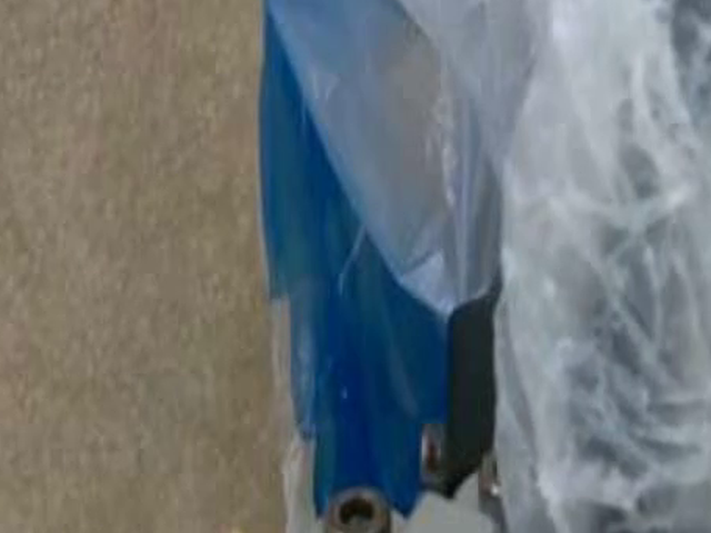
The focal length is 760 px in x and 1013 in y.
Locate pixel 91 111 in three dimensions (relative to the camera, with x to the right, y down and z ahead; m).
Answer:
(-0.122, -0.054, 0.379)

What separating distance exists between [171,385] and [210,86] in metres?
0.110

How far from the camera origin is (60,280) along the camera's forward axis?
37.7 cm

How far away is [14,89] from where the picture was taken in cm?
37.5

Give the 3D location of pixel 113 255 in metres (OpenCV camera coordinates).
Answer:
(-0.112, -0.004, 0.379)

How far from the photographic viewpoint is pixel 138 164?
1.250ft

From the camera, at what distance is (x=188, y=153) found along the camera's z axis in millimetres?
384

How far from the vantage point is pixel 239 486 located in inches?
15.16

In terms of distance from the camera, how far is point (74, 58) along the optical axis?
1.240ft

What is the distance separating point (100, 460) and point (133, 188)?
9.8cm

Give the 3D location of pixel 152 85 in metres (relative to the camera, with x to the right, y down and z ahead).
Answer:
(-0.095, -0.065, 0.382)

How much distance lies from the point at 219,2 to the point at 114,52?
52 millimetres

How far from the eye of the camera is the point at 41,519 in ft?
1.230

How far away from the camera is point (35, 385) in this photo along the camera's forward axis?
0.375m

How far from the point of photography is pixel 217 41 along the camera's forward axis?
1.265ft
